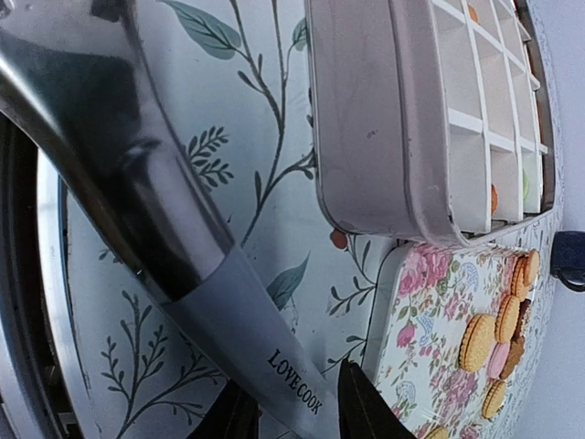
With x increasing rightward, is the step dx from the cookie at column 478, row 337 to the image centre positive?
A. no
B. yes
A
To set a cup down as far from the cookie at column 478, row 337 as possible, which side of the image should it go on, left or right?
A. right
B. left
B
